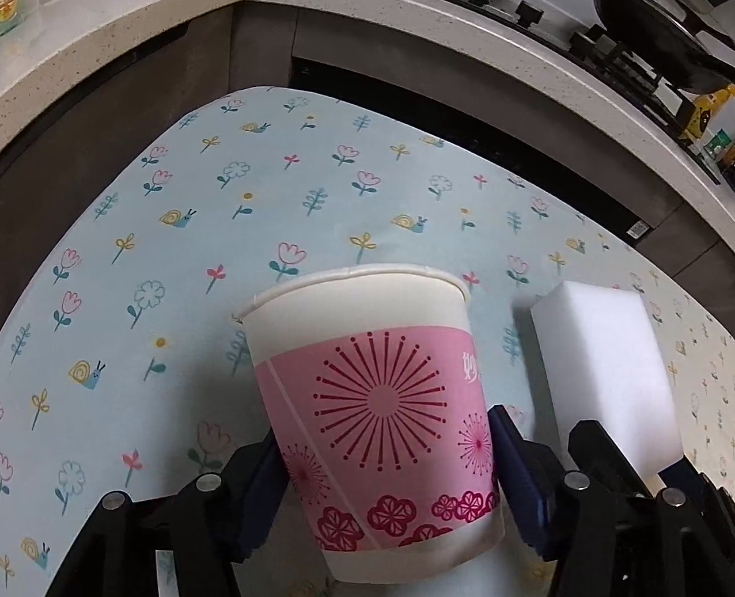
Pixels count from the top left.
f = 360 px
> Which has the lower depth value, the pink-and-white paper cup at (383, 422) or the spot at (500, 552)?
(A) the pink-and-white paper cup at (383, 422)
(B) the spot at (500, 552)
(A)
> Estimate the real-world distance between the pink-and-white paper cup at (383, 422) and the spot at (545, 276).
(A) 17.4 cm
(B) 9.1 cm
(A)
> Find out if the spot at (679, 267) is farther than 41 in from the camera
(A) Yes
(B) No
(B)
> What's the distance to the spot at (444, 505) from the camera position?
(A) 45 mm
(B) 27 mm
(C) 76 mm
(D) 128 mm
(C)
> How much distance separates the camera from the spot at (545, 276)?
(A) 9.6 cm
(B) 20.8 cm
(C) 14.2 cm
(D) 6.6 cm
(B)
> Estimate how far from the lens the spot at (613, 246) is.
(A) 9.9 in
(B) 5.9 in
(A)
